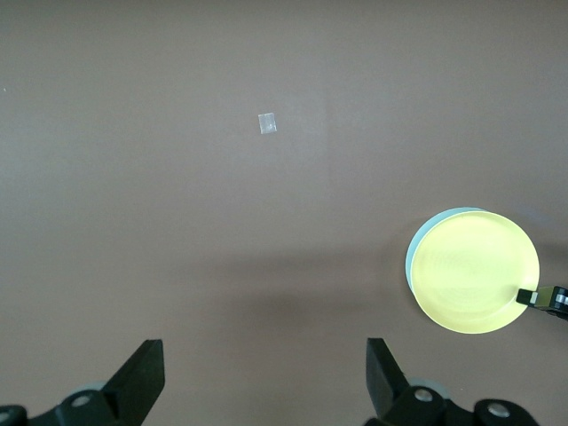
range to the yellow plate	51.9 centimeters
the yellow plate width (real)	16.8 centimeters
